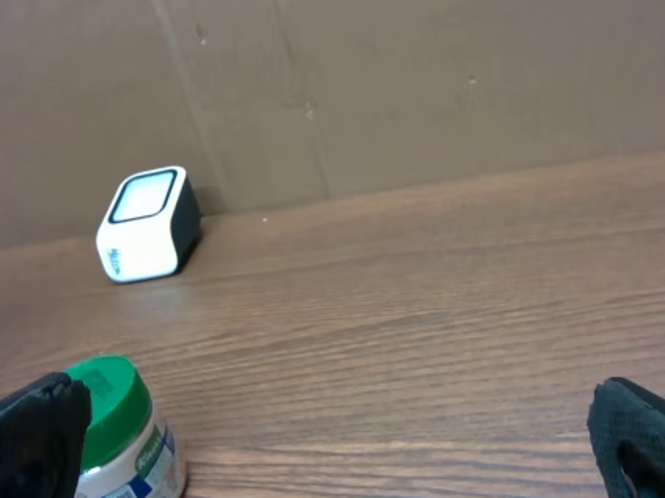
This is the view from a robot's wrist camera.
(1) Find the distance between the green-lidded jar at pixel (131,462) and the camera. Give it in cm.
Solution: 26.4 cm.
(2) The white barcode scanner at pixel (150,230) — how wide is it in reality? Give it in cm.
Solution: Roughly 11.6 cm.
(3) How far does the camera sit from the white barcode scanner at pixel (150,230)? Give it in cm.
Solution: That's 55.0 cm.
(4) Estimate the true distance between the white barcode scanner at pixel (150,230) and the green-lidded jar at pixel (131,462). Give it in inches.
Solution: Roughly 12.7 in in a straight line.
